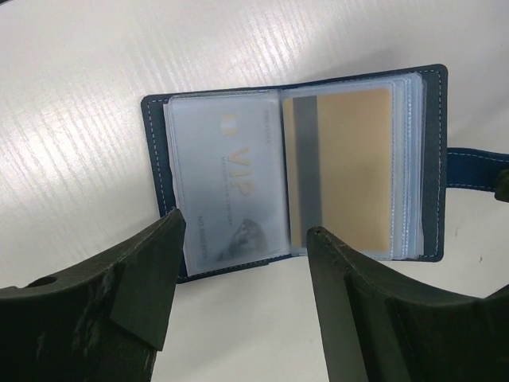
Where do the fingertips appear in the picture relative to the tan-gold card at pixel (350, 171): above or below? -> below
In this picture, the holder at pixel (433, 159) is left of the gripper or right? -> right
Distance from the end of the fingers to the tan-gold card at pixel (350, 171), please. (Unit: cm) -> 6 cm
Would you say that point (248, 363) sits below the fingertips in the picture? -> yes
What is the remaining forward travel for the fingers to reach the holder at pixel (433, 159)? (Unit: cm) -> 3 cm
